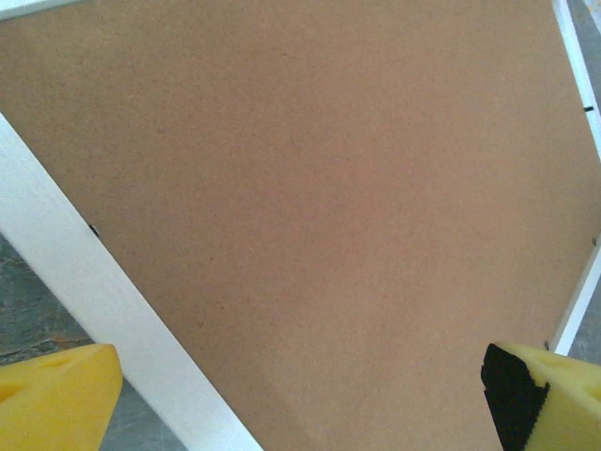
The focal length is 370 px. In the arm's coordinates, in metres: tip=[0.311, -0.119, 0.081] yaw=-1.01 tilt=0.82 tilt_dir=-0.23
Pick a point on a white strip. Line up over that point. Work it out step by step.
White strip: at (44, 227)
Spot straight below the gripper: (204, 327)
Gap right in the image ≈ -0.054 m
Gap up in the image ≈ 0.036 m
Image right, in the arm's axes = (cos(yaw), sin(yaw)) = (cos(-1.01), sin(-1.01)) = (0.532, -0.847)
Image up, in the arm's axes = (-sin(yaw), cos(yaw)) = (0.847, 0.532)
Move = gap right × image right + gap up × image up = -0.054 × (0.532, -0.847) + 0.036 × (0.847, 0.532) = (0.002, 0.065) m
Target = tip + move = (0.311, -0.119) + (0.002, 0.065) = (0.313, -0.054) m
Distance to move = √(0.002² + 0.065²) = 0.065 m
Already lined up (within 0.02 m)? 0.065 ≥ 0.02, so no
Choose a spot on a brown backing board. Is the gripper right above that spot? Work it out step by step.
Brown backing board: at (345, 192)
Spot straight below the gripper: (204, 327)
Gap right in the image ≈ 0.076 m
Gap up in the image ≈ 0.061 m
Image right, in the arm's axes = (cos(yaw), sin(yaw)) = (cos(-1.01), sin(-1.01)) = (0.532, -0.847)
Image up, in the arm's axes = (-sin(yaw), cos(yaw)) = (0.847, 0.532)
Move = gap right × image right + gap up × image up = 0.076 × (0.532, -0.847) + 0.061 × (0.847, 0.532) = (0.092, -0.032) m
Target = tip + move = (0.311, -0.119) + (0.092, -0.032) = (0.403, -0.151) m
Distance to move = √(0.092² + (-0.032)²) = 0.097 m
Lined up (within 0.02 m)? 0.097 ≥ 0.02, so no
